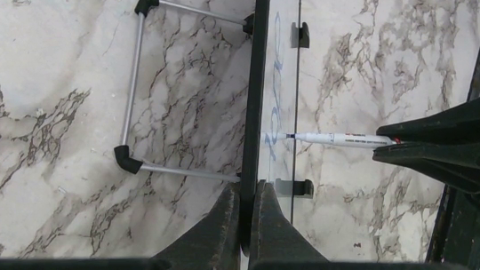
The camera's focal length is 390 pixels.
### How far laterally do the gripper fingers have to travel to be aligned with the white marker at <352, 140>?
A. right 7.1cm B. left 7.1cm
A

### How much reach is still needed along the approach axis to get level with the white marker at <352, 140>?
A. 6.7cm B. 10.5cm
B

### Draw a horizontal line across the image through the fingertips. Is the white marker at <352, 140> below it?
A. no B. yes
A

